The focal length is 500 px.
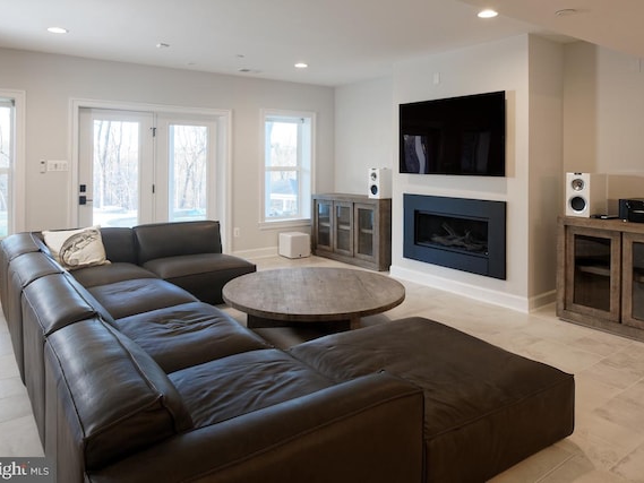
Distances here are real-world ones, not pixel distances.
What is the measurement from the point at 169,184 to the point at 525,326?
14.8 feet

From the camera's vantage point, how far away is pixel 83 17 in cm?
408

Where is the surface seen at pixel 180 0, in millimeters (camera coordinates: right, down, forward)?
(-1008, -1721, 3611)

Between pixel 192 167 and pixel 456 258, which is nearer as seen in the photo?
pixel 456 258

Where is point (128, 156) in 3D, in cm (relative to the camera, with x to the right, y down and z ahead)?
(-232, -102, 609)

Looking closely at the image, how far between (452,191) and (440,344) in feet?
9.70

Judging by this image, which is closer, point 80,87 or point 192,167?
point 80,87

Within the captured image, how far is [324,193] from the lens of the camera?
7.25 metres

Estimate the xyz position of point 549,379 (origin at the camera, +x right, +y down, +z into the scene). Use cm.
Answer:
(99, 60, 215)

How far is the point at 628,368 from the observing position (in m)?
3.15

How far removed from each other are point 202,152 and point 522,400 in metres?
5.53

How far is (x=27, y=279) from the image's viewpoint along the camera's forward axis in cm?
256

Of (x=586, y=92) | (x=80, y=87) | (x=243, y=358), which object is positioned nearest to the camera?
(x=243, y=358)

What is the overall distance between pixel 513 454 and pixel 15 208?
5322 mm

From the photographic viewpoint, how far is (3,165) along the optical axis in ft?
17.5

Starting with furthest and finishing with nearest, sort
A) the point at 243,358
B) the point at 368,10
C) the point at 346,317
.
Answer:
1. the point at 368,10
2. the point at 346,317
3. the point at 243,358

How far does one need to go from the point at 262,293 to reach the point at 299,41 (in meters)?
2.55

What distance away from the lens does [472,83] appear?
4.76 meters

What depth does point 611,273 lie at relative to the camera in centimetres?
379

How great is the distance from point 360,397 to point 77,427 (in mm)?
739

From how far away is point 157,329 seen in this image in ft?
8.75

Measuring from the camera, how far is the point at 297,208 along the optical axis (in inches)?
299

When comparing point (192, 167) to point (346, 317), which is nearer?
point (346, 317)
